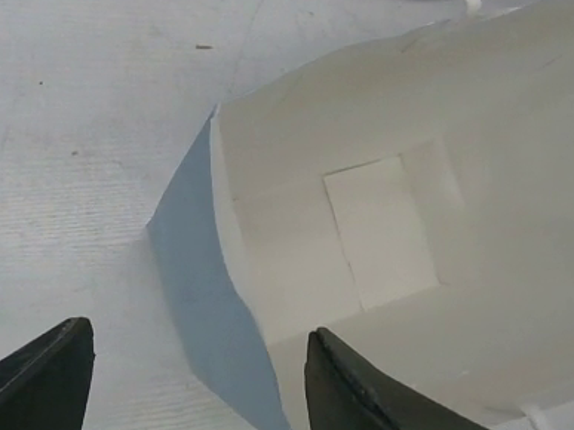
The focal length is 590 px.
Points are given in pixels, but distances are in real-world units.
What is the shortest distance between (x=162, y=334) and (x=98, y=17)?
231 mm

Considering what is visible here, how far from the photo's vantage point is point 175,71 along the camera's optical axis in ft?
1.409

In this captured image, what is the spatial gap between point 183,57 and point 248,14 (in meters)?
0.062

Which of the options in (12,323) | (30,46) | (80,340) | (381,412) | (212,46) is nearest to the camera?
(381,412)

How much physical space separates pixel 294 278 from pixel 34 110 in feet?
0.721

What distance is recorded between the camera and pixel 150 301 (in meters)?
0.401

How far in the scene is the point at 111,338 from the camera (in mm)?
389

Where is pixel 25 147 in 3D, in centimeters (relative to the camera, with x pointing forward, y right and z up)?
(39.0, -18.0, 4.7)

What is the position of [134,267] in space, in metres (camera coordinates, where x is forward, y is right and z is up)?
(0.401, -0.108, -0.037)

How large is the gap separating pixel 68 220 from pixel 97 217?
1.9 centimetres

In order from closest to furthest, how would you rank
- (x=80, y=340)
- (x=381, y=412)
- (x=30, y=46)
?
(x=381, y=412), (x=80, y=340), (x=30, y=46)

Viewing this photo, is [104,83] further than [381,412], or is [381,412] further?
[104,83]

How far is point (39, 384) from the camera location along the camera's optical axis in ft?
0.330

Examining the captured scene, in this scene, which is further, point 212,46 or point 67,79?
point 212,46

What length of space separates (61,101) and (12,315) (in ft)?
0.499

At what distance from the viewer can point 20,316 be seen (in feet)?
1.222

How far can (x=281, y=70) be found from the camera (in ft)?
1.496

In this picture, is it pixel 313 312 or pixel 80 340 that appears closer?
pixel 80 340

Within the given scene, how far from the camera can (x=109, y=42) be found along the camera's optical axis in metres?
0.417

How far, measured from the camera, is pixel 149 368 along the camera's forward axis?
0.394m

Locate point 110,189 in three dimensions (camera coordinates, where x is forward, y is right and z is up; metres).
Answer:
(0.403, -0.124, 0.018)

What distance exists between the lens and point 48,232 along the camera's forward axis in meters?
0.386

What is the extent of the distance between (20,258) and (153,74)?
162mm
